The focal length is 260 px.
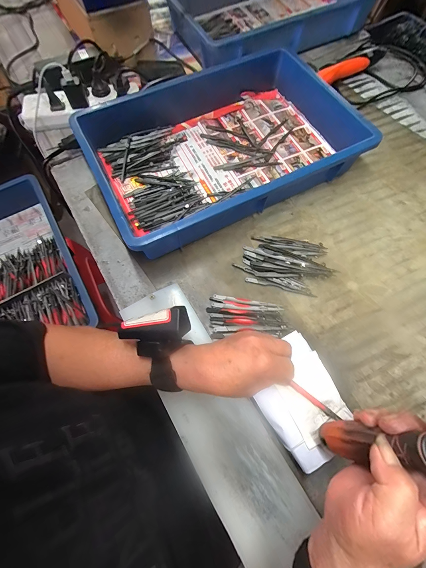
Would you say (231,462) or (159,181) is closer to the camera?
(231,462)

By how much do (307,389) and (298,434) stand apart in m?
0.048

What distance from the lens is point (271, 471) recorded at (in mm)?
295

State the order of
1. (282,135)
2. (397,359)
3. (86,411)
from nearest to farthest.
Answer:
(86,411) < (397,359) < (282,135)

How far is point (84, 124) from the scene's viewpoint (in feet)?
1.413

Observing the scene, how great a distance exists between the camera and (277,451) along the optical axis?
304 millimetres

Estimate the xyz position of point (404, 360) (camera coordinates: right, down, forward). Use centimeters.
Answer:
(26.1, 10.4, 34.9)

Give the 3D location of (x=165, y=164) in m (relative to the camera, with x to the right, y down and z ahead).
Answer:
(-0.087, -0.216, 0.464)

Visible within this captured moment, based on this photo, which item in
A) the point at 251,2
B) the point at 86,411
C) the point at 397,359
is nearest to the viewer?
the point at 86,411

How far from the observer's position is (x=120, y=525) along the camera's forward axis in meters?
0.196

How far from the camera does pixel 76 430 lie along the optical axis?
21.4 cm

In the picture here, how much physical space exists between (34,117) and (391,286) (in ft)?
2.253

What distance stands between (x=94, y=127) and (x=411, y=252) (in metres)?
0.571

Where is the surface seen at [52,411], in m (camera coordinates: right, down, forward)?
(-0.135, 0.107, 0.214)

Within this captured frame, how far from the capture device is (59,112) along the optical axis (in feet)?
1.575

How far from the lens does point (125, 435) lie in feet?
0.841

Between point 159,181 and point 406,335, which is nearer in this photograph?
point 406,335

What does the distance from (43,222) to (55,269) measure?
18.2cm

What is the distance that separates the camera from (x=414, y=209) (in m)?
0.443

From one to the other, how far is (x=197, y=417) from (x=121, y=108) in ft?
1.634

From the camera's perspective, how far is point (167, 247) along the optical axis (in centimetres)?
38.2

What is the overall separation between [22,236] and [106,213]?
321 mm

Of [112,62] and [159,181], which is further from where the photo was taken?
[112,62]
